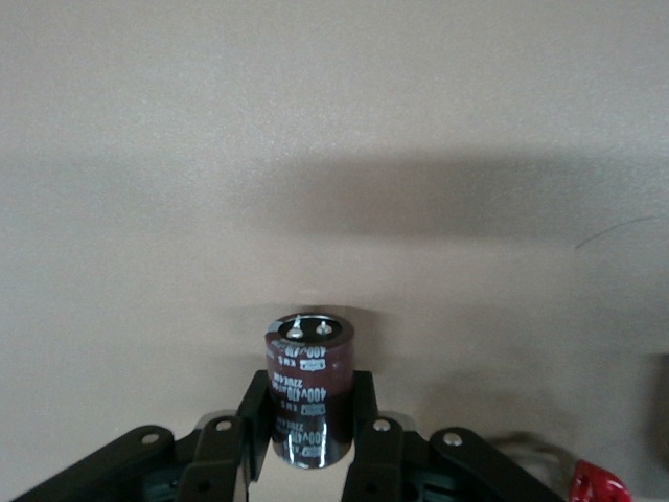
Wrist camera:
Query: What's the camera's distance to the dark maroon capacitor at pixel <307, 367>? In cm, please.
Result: about 12.4 cm
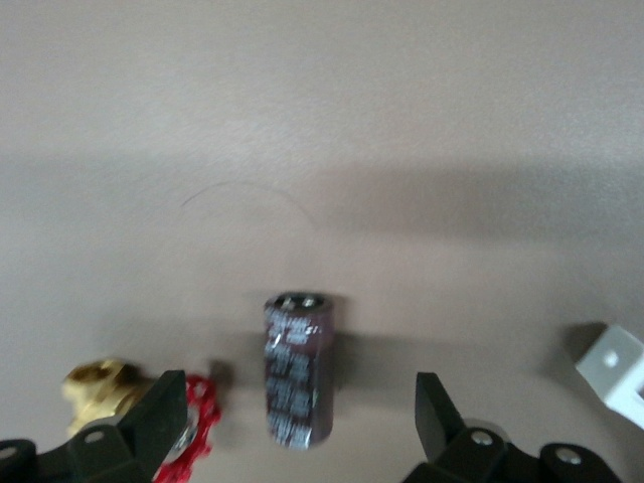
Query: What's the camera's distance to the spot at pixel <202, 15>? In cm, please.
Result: about 16.5 cm
